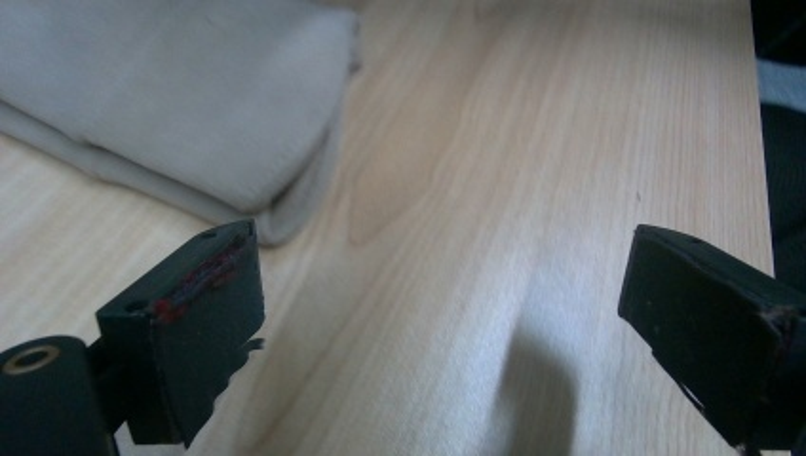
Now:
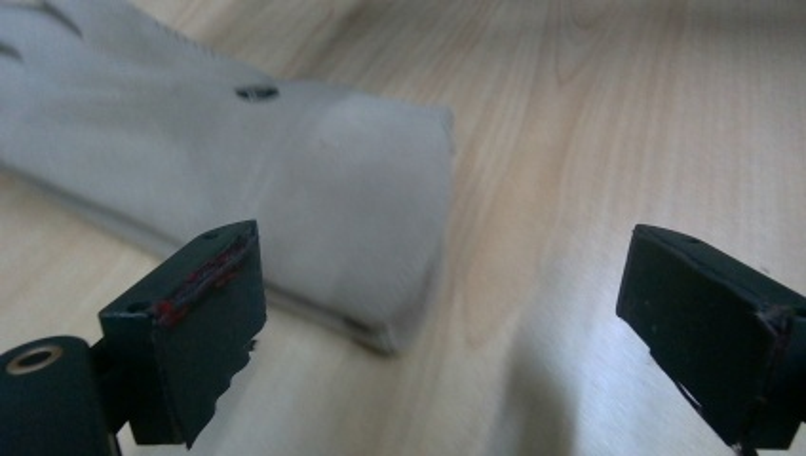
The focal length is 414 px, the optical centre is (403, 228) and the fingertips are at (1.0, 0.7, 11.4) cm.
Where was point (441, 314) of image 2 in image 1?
[326, 216]
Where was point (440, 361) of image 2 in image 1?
[317, 258]
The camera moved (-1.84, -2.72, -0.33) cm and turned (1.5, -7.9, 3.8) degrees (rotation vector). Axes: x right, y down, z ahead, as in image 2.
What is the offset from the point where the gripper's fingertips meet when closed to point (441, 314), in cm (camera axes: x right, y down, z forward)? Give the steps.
Same point in image 1: (326, 216)
Lens distortion: small
With the camera's turn undone = (326, 216) rotated by (-1.5, 7.9, -3.8) degrees = (384, 230)
Parallax in y = 230 - 314 = -84 px
Pixels from centre = 230 - 228 = 2 px
Depth = (focal length * move down - pixels from centre * move ahead) / parallax = (414 * (-2.72) - 2 * (-0.33)) / (-84) = (-1126.08 - (-0.66)) / (-84) = -1125.42 / (-84) = 13.4 cm
Right of the camera = (x - centre x) * depth / focal length = (441 - 403) * 13.4 / 414 = 1.2 cm
Down from the camera = (y - centre y) * depth / focal length = (314 - 228) * 13.4 / 414 = 2.8 cm
From the fingertips = (right, down, depth) - fingertips = (1.2, 2.8, 13.4) - (1.0, 0.7, 11.4) = (0.2, 2.1, 2.0) cm
Between the fingers? no
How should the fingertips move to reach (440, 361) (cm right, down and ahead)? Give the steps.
Same point in image 1: (317, 258)
Lens distortion: small
With the camera's turn undone = (317, 258) rotated by (-1.5, 7.9, -3.8) degrees = (378, 272)
Parallax in y = 272 - 361 = -89 px
Pixels from centre = 272 - 228 = 44 px
Depth = (focal length * move down - pixels from centre * move ahead) / parallax = (414 * (-2.72) - 44 * (-0.33)) / (-89) = (-1126.08 - (-14.52)) / (-89) = -1111.56 / (-89) = 12.5 cm
Right of the camera = (x - centre x) * depth / focal length = (440 - 403) * 12.5 / 414 = 1.1 cm
Down from the camera = (y - centre y) * depth / focal length = (361 - 228) * 12.5 / 414 = 4.0 cm
From the fingertips = (right, down, depth) - fingertips = (1.1, 4.0, 12.5) - (1.0, 0.7, 11.4) = (0.1, 3.3, 1.1) cm
Between the fingers? no
